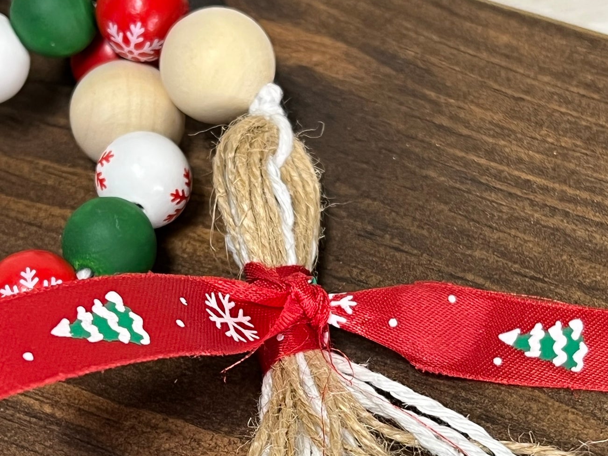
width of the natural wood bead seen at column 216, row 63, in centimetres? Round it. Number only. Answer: 2
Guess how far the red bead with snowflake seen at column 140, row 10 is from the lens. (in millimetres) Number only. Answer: 258
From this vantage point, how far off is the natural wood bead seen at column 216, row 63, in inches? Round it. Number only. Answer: 10
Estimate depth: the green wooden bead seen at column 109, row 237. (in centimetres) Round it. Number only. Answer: 24
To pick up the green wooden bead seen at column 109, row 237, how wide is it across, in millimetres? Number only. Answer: 16
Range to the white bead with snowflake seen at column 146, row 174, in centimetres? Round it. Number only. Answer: 25
